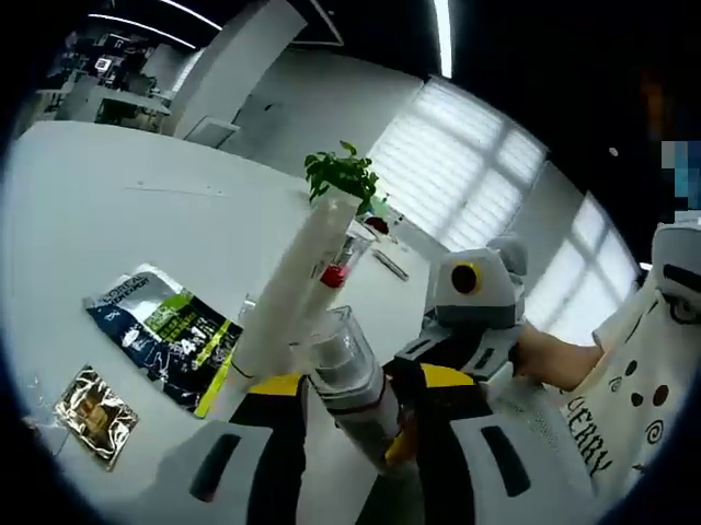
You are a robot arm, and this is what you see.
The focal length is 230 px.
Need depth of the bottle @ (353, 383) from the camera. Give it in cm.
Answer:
9.3 centimeters
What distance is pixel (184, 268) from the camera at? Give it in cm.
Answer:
23.5 centimeters
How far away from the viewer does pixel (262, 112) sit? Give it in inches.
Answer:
106.1 inches
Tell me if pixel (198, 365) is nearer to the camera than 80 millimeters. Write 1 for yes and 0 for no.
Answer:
0
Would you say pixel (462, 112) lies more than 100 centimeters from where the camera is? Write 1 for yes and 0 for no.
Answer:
1
